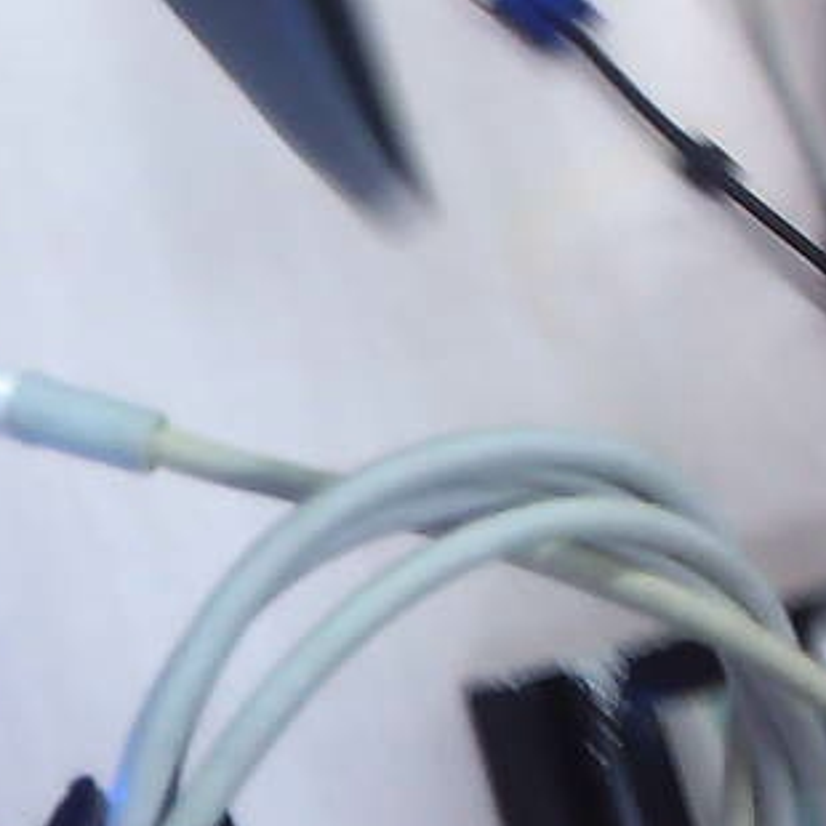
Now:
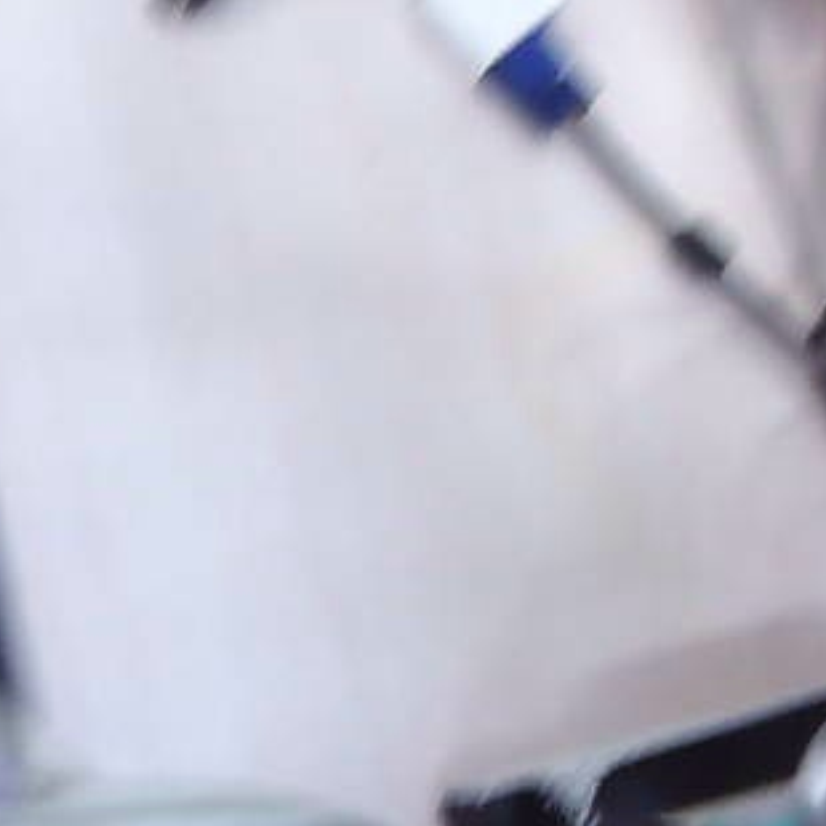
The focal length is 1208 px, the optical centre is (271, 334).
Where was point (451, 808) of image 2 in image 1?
[475, 695]
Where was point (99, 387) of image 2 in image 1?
[119, 302]
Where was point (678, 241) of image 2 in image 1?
[689, 155]
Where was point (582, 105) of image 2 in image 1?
[586, 22]
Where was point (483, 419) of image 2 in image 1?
[497, 331]
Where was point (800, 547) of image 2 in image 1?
[815, 452]
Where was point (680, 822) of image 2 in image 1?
[697, 698]
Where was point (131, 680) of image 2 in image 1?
[157, 580]
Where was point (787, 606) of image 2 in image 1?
[802, 508]
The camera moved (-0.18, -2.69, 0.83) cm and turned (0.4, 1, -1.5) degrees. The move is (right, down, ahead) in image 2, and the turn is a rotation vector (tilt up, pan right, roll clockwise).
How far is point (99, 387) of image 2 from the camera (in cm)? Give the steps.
Match in image 1: (119, 302)
Lens distortion: small
Without the rotation = (119, 302) rotated by (-0.4, -1, 1.5) degrees = (98, 306)
Shift in y = 306 - 387 = -81 px
Pixels from centre = 306 - 334 = -28 px
Depth = (focal length * move down - pixels from centre * move ahead) / shift = (1208 * (-2.69) - (-28) * 0.83) / (-81) = (-3249.52 - (-23.24)) / (-81) = -3226.28 / (-81) = 39.8 cm
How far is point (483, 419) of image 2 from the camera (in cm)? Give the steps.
Match in image 1: (497, 331)
Lens distortion: small
Without the rotation = (497, 331) rotated by (-0.4, -1, 1.5) degrees = (475, 345)
Shift in y = 345 - 419 = -74 px
Pixels from centre = 345 - 334 = 11 px
Depth = (focal length * move down - pixels from centre * move ahead) / shift = (1208 * (-2.69) - 11 * 0.83) / (-74) = (-3249.52 - 9.13) / (-74) = -3258.65 / (-74) = 44.0 cm
